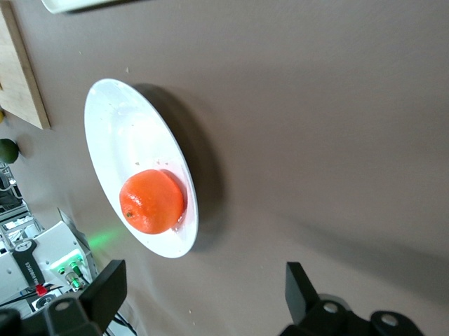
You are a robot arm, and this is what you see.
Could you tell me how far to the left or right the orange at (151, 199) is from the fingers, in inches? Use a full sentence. The left/right gap between the gripper fingers and the orange at (151, 199) measures 2.6 inches to the left.
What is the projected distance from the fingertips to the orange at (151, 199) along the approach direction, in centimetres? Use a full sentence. The remaining forward travel before the fingers are even with the orange at (151, 199) is 12.3 centimetres.
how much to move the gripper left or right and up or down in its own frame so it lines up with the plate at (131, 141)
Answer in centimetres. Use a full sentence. The in-plane displacement from the gripper axis to the plate at (131, 141) amounts to 11.1 centimetres to the left and 7.3 centimetres up.
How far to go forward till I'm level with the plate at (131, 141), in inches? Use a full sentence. The forward offset of the plate at (131, 141) from the gripper's fingertips along the gripper's axis is 8.0 inches.
